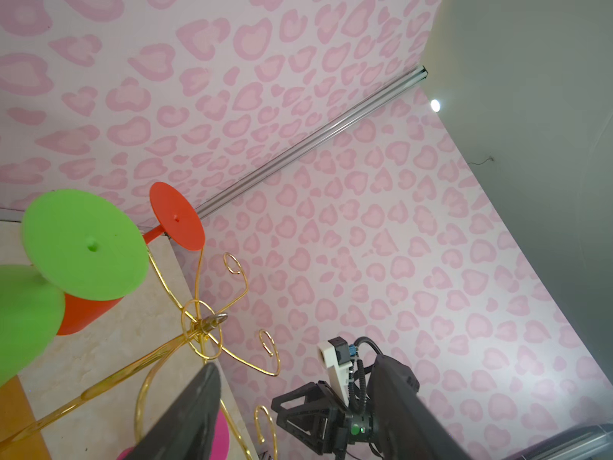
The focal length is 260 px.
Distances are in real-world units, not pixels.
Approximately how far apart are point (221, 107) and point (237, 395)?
2.599 ft

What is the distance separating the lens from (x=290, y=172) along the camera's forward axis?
854 mm

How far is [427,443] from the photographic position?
0.197 feet

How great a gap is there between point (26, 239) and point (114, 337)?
481mm

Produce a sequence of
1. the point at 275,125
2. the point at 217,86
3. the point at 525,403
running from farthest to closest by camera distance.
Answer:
1. the point at 525,403
2. the point at 275,125
3. the point at 217,86

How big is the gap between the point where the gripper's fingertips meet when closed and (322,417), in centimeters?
35.9

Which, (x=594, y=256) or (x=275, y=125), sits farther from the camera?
(x=594, y=256)

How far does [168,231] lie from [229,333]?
2.309 ft

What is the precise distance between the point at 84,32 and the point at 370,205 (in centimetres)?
71.9

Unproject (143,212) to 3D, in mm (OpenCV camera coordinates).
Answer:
(-453, -46, 693)

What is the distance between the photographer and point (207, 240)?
2.861 feet

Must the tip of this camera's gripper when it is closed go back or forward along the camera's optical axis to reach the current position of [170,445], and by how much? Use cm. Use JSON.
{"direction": "back", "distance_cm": 3.5}

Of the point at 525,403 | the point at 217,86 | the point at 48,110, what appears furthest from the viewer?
the point at 525,403

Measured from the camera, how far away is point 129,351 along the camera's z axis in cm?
51.5

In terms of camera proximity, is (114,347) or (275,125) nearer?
(114,347)

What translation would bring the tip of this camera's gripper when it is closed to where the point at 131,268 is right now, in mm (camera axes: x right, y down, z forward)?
(-123, -25, 89)

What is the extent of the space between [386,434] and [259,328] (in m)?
0.810

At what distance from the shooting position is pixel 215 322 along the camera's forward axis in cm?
24.7

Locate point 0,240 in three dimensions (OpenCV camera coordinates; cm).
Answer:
(-49.7, 1.6, 39.4)

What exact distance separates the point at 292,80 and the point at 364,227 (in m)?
0.447

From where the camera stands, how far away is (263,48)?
1.504 feet

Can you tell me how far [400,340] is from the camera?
786 mm

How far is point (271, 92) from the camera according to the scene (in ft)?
1.855

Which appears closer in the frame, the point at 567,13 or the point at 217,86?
the point at 217,86

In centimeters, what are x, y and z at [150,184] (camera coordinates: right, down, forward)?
(-37.8, -10.4, 60.6)

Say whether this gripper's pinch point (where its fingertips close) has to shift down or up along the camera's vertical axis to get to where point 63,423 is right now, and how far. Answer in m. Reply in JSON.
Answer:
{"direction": "down", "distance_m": 0.218}

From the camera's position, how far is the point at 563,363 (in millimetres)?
731
